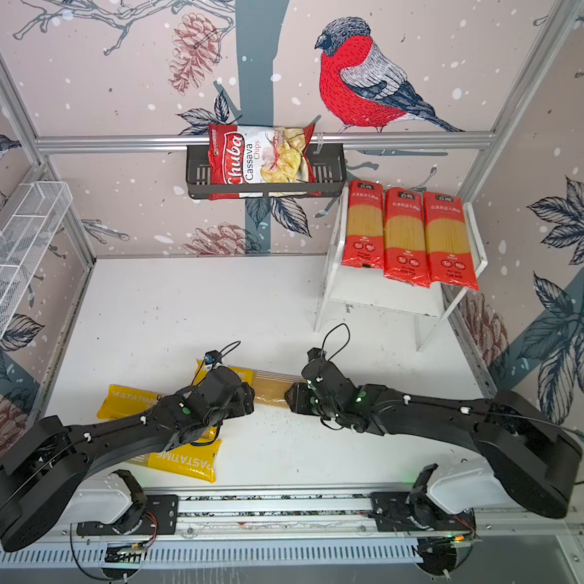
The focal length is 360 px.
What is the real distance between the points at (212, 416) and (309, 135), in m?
0.68
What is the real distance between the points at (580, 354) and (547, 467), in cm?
42.9
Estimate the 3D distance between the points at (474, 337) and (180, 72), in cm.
108.4
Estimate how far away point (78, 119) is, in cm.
92.3
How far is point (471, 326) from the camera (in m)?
1.08
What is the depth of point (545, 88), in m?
0.83
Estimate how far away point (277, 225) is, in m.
1.20
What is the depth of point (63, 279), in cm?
115.8
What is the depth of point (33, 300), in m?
0.97
